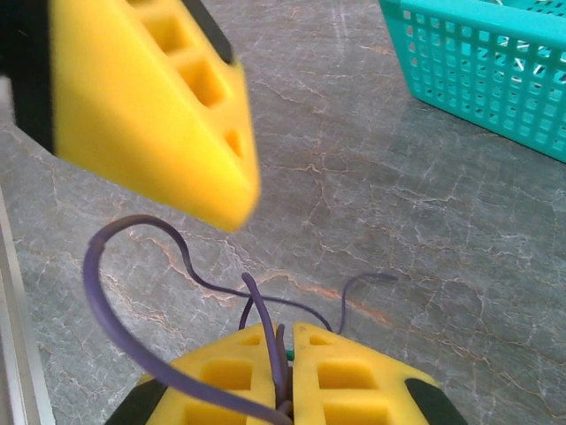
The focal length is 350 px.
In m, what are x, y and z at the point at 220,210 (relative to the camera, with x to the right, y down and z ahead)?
(-0.015, 0.000, 0.080)

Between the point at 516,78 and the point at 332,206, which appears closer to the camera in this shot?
the point at 516,78

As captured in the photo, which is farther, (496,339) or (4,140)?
(4,140)

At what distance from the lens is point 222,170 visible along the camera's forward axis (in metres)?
0.073

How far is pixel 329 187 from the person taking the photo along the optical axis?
263 millimetres

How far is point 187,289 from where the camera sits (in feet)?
0.794

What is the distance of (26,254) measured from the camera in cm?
30.3

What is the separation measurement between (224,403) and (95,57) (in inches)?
2.76

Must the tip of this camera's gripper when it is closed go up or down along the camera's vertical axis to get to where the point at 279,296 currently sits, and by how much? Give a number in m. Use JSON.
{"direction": "down", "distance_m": 0.020}

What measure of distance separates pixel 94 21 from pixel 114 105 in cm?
1.7

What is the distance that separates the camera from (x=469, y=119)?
25.7 centimetres

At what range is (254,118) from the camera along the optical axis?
1.095 feet

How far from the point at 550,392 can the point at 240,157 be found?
187mm

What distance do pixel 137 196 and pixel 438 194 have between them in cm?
25.0

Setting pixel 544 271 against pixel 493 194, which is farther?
pixel 493 194

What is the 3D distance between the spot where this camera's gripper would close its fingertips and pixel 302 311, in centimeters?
12.3

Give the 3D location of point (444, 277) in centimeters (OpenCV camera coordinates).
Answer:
(9.3, 4.0, 20.3)

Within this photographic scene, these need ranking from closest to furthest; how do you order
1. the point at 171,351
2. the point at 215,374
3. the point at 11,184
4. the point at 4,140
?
1. the point at 215,374
2. the point at 171,351
3. the point at 11,184
4. the point at 4,140

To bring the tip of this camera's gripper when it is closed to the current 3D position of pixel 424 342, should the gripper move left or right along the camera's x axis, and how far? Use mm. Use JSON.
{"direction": "right", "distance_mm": 74}

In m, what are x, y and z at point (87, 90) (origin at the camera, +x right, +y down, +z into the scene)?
(-0.044, -0.027, 0.077)

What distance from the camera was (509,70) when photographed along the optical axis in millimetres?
191

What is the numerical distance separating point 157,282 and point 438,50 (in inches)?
9.83

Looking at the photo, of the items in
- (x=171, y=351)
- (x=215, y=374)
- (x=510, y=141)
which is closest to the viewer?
(x=215, y=374)

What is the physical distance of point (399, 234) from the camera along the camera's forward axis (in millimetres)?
227

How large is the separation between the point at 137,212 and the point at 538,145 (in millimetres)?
307

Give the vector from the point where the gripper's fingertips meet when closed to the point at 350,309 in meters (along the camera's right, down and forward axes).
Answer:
(0.038, 0.024, 0.113)

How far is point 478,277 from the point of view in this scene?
7.81 inches
